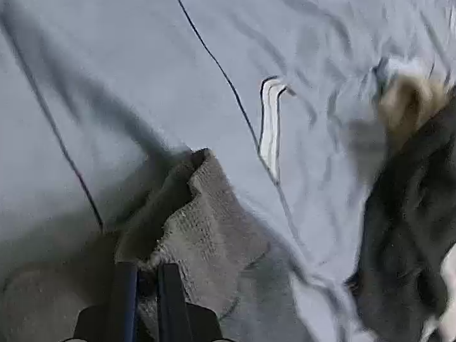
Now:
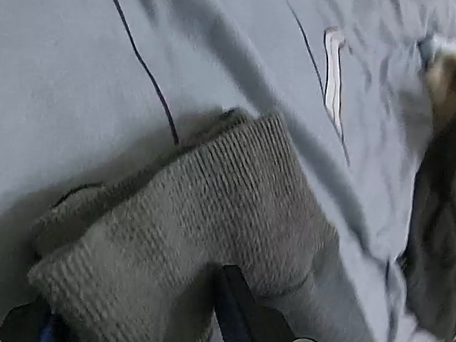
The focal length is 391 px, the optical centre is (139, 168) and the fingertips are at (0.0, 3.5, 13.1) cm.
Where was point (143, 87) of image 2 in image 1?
[71, 184]
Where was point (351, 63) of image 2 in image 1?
[293, 106]
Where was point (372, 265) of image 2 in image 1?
[314, 292]
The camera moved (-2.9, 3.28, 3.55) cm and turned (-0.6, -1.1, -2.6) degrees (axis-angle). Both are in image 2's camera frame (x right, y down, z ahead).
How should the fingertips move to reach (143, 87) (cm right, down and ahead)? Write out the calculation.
Match in image 1: (71, 184)
Lens distortion: small
Corrected for the turn = (71, 184) rotated by (0.6, 1.1, 2.6) degrees = (78, 177)
Parallax in y = 177 - 87 = 90 px
Pixels from centre = 177 - 168 = 9 px
Depth = (focal length * move down - pixels from centre * move ahead) / parallax = (391 * 3.28 - 9 * 3.55) / 90 = (1282.48 - 31.95) / 90 = 1250.53 / 90 = 13.9 cm
Right of the camera = (x - centre x) * depth / focal length = (143 - 139) * 13.9 / 391 = 0.1 cm
Down from the camera = (y - centre y) * depth / focal length = (87 - 168) * 13.9 / 391 = -2.9 cm
From the fingertips = (right, down, depth) - fingertips = (0.1, -2.9, 13.9) - (0.0, 3.5, 13.1) = (0.1, -6.4, 0.8) cm
Between the fingers? no
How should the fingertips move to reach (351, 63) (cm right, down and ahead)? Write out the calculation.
Match in image 1: (293, 106)
Lens distortion: too large to triangulate
Depth: about 24.6 cm
Right of the camera: about 15.4 cm
Down from the camera: about -7.6 cm
From the fingertips = (right, down, depth) - fingertips = (15.4, -7.6, 24.6) - (0.0, 3.5, 13.1) = (15.4, -11.1, 11.5) cm
Between the fingers? no
